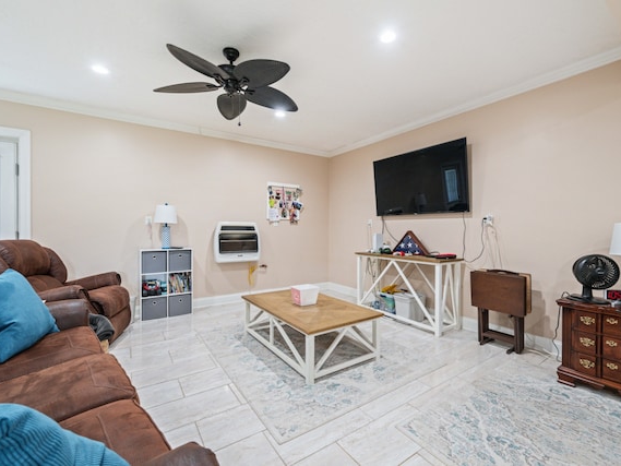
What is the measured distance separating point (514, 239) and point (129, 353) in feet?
12.7

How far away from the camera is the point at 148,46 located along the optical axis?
7.93ft

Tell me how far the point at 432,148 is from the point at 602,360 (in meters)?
2.54

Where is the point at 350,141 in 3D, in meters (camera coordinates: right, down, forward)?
(0.68, -1.51, 4.85)

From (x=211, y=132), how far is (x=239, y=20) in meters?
2.50

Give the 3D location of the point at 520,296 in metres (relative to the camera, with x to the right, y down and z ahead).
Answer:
(1.87, 0.56, 2.54)

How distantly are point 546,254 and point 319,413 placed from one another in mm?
2508

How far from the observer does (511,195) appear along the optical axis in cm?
295

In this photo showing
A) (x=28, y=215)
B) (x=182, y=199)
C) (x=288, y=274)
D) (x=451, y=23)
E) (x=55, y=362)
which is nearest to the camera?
(x=55, y=362)

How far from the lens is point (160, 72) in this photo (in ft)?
9.23

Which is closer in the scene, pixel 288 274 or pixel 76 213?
pixel 76 213

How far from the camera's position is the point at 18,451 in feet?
1.57

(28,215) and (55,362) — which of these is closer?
(55,362)

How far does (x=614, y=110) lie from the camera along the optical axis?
2.31 metres

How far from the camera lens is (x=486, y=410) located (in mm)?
1841

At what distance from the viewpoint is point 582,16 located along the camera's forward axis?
1.90 m

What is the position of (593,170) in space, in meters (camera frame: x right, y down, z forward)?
(2.43, -0.53, 2.41)

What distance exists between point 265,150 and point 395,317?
3.24 meters

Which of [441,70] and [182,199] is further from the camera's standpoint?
[182,199]

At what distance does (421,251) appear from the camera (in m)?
3.76

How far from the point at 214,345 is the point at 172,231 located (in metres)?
1.90

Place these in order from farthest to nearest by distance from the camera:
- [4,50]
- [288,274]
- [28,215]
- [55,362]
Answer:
[288,274] → [28,215] → [4,50] → [55,362]

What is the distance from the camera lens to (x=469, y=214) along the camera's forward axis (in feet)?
10.9
